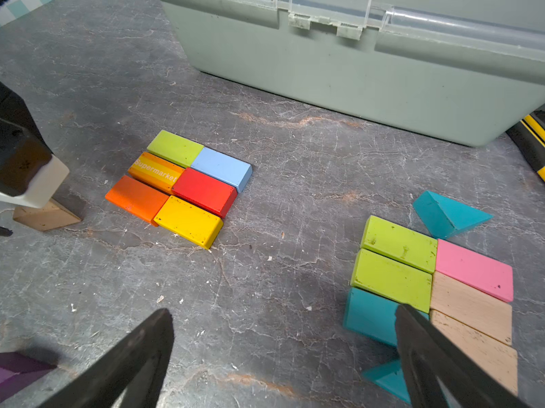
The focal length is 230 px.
lens-to-spot at (280, 271) distance (centimetres): 21.1
the spot at (136, 385) distance from lens (centimetres): 8.5
camera range to the spot at (417, 330) (centimetres): 8.0
the spot at (436, 203) depth (from camera) (centimetres): 20.2
distance between the spot at (280, 271) and the spot at (417, 330) (centimetres): 13.9
the spot at (14, 330) depth from viewpoint (centimetres): 20.3
the spot at (456, 82) depth from viewpoint (centimetres): 19.9
distance from camera to the spot at (167, 85) (centimetres): 33.4
